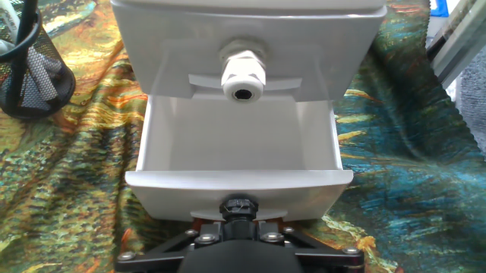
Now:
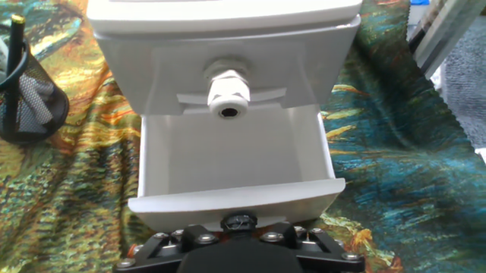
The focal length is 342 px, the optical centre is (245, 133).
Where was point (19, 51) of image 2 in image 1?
[30, 22]
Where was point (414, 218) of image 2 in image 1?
[420, 230]
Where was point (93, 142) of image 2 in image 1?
[96, 123]
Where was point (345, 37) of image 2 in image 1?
[368, 29]
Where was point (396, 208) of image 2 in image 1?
[403, 217]
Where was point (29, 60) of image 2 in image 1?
[40, 32]
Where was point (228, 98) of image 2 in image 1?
[244, 79]
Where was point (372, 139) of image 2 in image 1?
[382, 147]
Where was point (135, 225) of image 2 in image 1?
[131, 209]
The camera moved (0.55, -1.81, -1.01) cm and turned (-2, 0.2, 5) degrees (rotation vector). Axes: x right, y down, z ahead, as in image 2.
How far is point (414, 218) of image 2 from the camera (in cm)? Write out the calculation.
Match in image 1: (420, 230)
Lens distortion: small
Corrected for the turn = (420, 230) rotated by (2, -0.2, -5) degrees = (424, 202)
Disparity in y = 202 - 218 = -16 px
Pixels from centre = 202 - 133 = 69 px
Depth = (focal length · move down - pixels from centre · move ahead) / disparity = (342 · (-1.81) - 69 · (-1.01)) / (-16) = (-619.02 - (-69.69)) / (-16) = -549.33 / (-16) = 34.3 cm
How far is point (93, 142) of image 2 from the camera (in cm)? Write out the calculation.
Match in image 1: (96, 123)
Lens distortion: small
Corrected for the turn = (96, 123) rotated by (2, -0.2, -5) degrees = (94, 124)
Disparity in y = 124 - 142 = -18 px
Pixels from centre = 124 - 133 = -9 px
Depth = (focal length · move down - pixels from centre · move ahead) / disparity = (342 · (-1.81) - (-9) · (-1.01)) / (-18) = (-619.02 - 9.09) / (-18) = -628.11 / (-18) = 34.9 cm
